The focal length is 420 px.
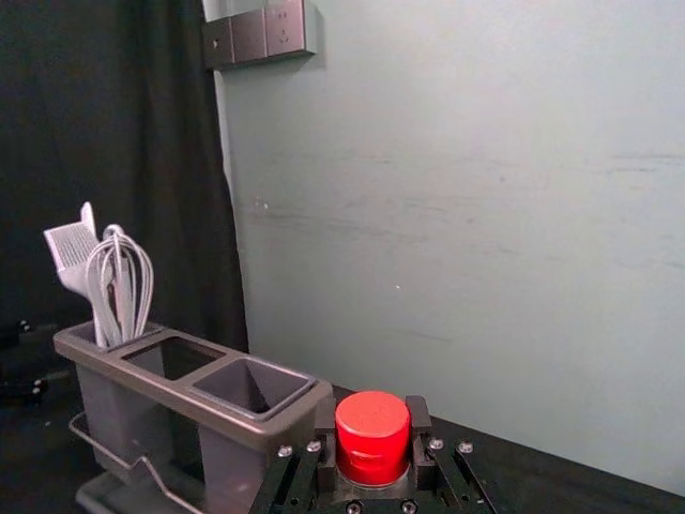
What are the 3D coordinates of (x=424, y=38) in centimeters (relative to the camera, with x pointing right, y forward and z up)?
(13.4, 67.8, 35.6)

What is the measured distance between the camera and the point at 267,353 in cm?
105.7

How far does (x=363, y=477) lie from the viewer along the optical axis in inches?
5.52

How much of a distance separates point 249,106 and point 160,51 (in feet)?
0.658

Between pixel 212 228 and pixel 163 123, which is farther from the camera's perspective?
pixel 212 228

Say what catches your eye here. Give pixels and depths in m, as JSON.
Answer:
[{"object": "red cap", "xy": [374, 437], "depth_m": 0.137}]

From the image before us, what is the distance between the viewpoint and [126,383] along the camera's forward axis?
10.96 inches

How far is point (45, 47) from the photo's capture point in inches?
28.46

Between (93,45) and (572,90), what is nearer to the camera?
(572,90)

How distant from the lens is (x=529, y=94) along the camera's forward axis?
0.622 meters

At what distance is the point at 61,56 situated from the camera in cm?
74.0

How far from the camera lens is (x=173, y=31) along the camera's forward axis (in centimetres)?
84.3

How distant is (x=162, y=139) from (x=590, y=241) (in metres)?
0.818

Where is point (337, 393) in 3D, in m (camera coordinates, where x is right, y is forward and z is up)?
(-0.005, 0.556, -0.179)

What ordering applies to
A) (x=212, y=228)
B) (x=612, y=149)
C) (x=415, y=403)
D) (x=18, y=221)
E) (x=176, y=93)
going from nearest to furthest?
(x=415, y=403)
(x=612, y=149)
(x=18, y=221)
(x=176, y=93)
(x=212, y=228)

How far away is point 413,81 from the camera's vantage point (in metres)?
0.704

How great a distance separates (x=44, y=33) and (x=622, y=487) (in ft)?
3.371

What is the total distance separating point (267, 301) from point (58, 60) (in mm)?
620
